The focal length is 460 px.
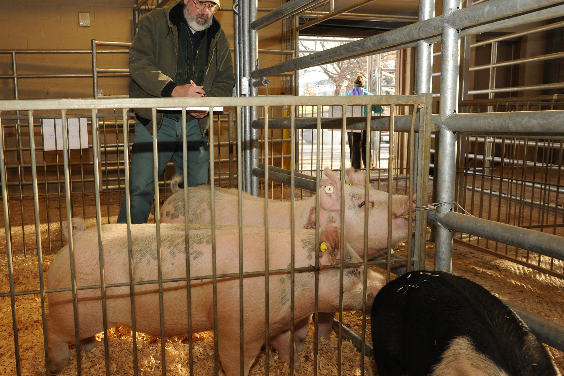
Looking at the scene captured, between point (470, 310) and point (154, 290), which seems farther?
point (154, 290)

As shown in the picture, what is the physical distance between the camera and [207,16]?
3.06 metres

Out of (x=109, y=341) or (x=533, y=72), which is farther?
(x=533, y=72)

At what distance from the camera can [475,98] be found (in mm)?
11039

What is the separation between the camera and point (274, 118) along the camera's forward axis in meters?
3.08

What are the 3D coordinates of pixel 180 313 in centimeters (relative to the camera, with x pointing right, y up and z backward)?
(-43, -54, -195)

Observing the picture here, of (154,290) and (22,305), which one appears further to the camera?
(22,305)

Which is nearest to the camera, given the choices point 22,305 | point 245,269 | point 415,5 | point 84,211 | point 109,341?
point 245,269

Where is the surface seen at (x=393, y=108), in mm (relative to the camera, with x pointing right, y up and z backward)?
(442, 315, -1811)

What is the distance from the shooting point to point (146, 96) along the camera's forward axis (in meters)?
3.13

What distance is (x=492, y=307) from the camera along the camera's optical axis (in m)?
1.38

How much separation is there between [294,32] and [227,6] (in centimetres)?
131

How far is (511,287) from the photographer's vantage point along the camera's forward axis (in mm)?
3248

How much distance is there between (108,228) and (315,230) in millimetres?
949

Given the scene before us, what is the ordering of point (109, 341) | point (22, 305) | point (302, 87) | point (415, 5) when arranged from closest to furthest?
point (109, 341) → point (22, 305) → point (415, 5) → point (302, 87)

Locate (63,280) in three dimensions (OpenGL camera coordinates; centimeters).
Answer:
(-92, -39, -191)

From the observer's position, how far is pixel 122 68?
303 inches

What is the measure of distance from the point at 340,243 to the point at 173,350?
107 centimetres

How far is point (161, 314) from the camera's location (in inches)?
60.7

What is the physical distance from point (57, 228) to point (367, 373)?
425cm

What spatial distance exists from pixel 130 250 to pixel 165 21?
78.7 inches

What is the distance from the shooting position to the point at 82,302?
1.92 meters

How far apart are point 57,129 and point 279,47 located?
5083mm
